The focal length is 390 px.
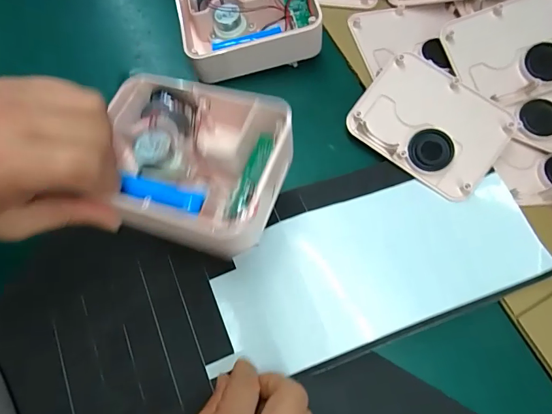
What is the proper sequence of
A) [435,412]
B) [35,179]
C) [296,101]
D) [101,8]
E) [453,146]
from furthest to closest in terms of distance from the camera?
[101,8]
[296,101]
[453,146]
[435,412]
[35,179]

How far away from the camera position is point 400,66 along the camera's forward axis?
35.6 centimetres

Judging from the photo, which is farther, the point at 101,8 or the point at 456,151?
the point at 101,8

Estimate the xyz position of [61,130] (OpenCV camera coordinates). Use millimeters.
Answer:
(-113, -40, 203)

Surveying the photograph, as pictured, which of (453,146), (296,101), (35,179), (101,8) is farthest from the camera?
(101,8)

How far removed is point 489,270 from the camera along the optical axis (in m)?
0.307

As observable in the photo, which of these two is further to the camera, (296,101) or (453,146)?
(296,101)

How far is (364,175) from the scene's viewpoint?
34.4cm

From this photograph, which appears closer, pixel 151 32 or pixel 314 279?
pixel 314 279

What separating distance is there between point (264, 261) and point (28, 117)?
0.191 m

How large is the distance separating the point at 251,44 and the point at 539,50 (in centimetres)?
27.3

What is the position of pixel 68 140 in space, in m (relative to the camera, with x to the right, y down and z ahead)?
(-0.108, -0.034, 0.201)

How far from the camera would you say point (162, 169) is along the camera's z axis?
0.253 metres

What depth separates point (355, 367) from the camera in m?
0.299

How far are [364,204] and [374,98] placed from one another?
101 mm

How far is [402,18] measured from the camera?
16.26 inches

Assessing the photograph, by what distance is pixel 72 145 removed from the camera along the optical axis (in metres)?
0.201

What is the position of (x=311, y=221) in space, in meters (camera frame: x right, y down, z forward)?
(0.029, 0.012, 0.320)

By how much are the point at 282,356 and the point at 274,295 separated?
46 mm

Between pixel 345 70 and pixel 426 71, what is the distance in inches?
3.04

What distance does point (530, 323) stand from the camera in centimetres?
30.2

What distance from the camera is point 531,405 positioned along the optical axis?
0.311m

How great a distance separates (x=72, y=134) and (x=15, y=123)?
0.026 metres
